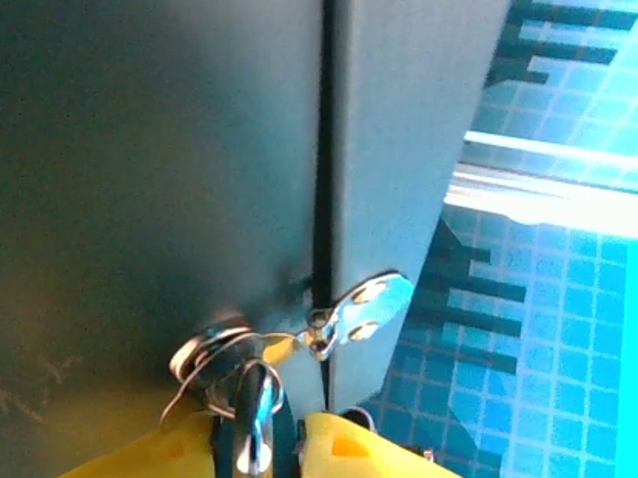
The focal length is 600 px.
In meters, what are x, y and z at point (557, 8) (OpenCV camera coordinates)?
(0.203, -0.198, 0.535)

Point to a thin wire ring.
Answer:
(207, 356)

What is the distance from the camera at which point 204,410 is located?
84 mm

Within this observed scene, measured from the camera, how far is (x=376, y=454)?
0.079 m

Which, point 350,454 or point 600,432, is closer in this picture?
point 350,454

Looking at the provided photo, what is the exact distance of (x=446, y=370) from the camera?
27.85 inches

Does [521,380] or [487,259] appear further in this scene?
[487,259]

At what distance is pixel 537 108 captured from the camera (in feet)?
2.147

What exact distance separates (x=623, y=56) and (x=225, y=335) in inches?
23.16

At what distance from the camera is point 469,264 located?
0.758 meters

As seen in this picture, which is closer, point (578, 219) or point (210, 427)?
point (210, 427)

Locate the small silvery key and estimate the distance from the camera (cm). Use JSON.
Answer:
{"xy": [251, 458], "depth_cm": 6.8}

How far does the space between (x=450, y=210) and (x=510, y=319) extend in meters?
0.154

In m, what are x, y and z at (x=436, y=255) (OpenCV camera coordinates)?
(0.144, 0.020, 0.764)

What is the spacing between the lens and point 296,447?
0.079m

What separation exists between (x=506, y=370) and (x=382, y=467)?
67.3 cm

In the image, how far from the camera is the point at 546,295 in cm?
74.0

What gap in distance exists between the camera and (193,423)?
0.087 m

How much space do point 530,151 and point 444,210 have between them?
126 mm
